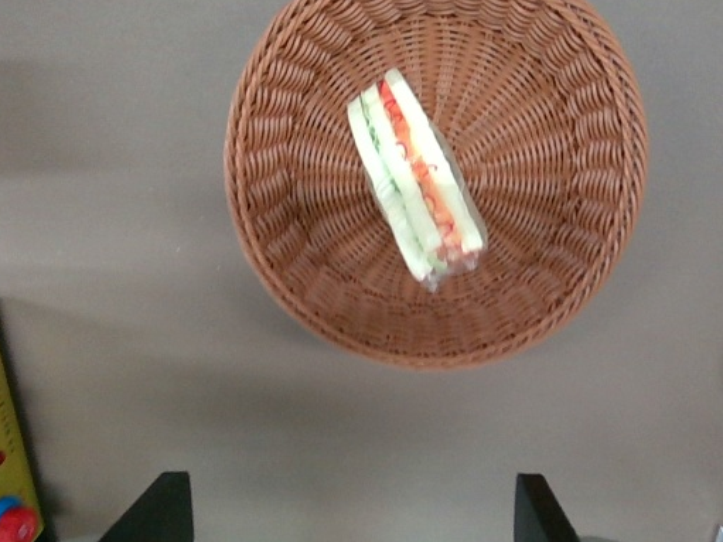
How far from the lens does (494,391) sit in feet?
1.624

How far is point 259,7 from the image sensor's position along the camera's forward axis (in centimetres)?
41.2

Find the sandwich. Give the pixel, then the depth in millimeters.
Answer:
(418, 183), 345 millimeters

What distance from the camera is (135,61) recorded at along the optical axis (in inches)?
17.03

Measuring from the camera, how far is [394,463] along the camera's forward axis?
53.1 cm

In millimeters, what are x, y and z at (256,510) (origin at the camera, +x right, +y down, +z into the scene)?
(-109, 249, 563)

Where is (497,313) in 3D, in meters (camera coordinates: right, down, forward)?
(0.111, 0.035, 0.440)

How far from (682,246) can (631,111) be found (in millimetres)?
147

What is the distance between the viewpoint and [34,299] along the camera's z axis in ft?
1.658

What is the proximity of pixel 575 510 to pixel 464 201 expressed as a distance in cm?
37.8

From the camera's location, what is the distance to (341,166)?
1.391 ft

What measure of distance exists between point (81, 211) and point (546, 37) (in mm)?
387

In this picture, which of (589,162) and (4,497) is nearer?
(589,162)

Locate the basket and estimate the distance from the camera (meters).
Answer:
(296, 271), 0.435 meters

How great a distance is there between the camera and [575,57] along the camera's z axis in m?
0.363

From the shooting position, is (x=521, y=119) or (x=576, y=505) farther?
(x=576, y=505)

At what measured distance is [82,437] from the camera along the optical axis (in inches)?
21.69

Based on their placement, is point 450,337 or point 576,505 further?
point 576,505

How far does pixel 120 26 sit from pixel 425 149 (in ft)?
0.824
